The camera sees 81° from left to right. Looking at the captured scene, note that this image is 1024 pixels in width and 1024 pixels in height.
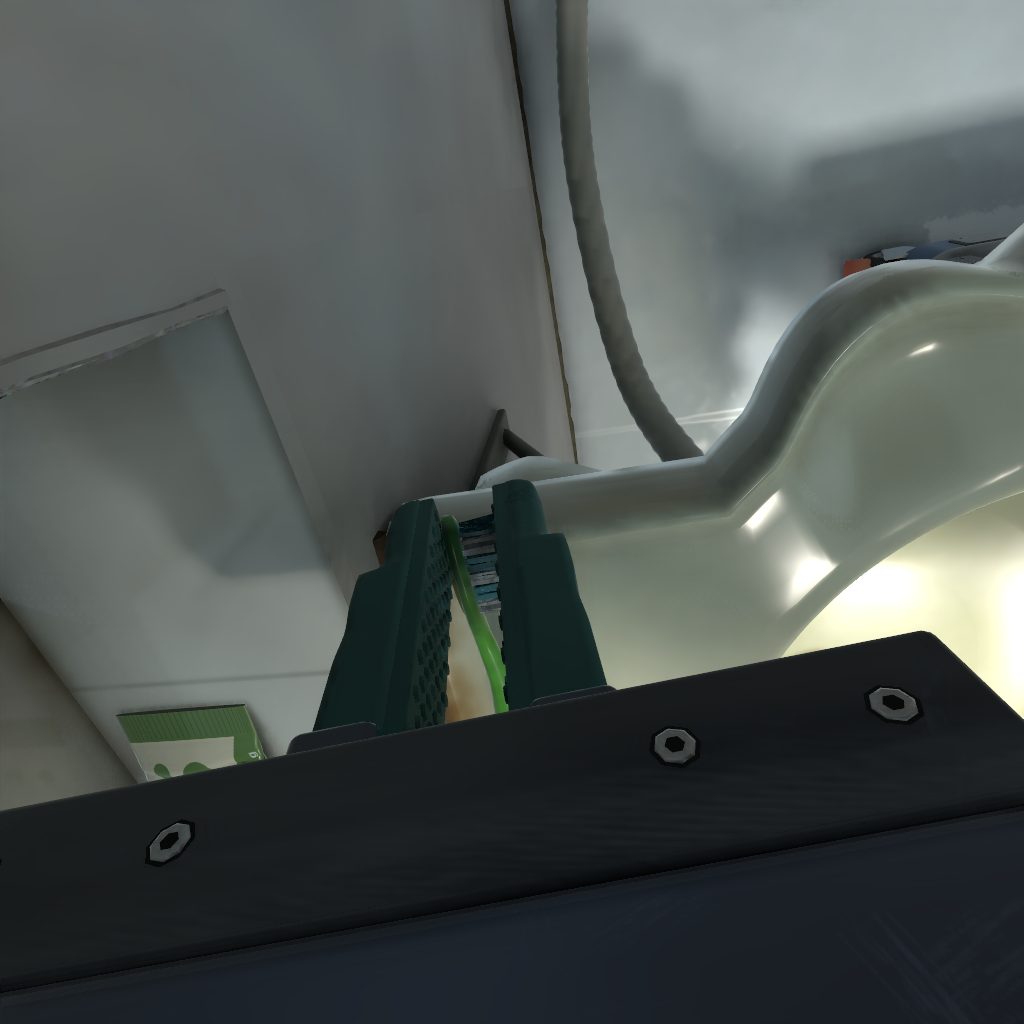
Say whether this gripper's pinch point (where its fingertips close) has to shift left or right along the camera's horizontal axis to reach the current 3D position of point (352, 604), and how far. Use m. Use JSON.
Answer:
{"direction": "left", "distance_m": 0.020}

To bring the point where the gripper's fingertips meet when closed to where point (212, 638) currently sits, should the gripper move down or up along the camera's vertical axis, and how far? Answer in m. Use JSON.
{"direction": "down", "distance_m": 0.034}

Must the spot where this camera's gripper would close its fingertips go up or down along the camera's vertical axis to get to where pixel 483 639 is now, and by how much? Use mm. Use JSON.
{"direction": "down", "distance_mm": 31}

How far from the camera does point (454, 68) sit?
0.393m

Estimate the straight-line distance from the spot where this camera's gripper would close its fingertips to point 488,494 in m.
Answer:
0.046

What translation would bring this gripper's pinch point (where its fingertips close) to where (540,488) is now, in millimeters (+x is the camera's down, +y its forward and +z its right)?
(-11, 42, 19)

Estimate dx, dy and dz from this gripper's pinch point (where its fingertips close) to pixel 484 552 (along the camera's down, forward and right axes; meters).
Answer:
(0.007, -0.006, 0.004)

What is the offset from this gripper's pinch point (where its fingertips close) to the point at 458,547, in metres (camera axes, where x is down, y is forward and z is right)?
(0.005, -0.007, -0.003)

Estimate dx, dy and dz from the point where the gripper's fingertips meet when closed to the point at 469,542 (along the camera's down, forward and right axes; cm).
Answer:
(0.4, -0.6, 0.0)

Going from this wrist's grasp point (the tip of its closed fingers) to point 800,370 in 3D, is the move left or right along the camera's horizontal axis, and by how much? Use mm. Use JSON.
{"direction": "right", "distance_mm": 83}

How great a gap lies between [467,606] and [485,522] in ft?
0.073

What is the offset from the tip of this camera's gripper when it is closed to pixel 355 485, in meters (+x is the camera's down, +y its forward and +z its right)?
(-0.011, 0.025, -0.036)

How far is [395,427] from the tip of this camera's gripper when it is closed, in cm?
7.7

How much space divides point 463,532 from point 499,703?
0.055 meters

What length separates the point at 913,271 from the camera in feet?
0.458

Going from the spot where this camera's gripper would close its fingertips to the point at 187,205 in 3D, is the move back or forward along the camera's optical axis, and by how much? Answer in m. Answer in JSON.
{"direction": "back", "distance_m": 0.035}

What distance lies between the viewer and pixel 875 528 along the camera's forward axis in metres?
0.170

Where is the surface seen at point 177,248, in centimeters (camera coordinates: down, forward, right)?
(-5.0, 11.3, -6.3)

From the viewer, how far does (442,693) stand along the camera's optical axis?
0.111m
